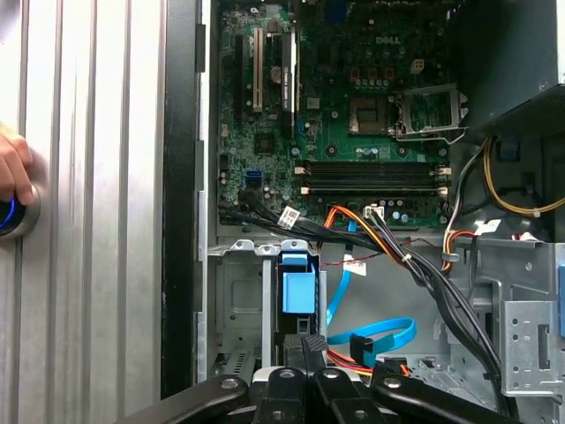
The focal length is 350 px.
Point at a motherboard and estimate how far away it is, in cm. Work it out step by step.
Position in the image: (342, 110)
Edges: (220, 111), (462, 115)
Apparent span = √((462 - 220)² + (115 - 111)²) = 242 px
True span ≈ 24.8 cm
Distance = focal length × true span / apparent span = 350 × 24.8 / 242 = 35.9 cm
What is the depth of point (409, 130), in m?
0.36
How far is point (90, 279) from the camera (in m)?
0.39
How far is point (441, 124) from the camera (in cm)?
36.6
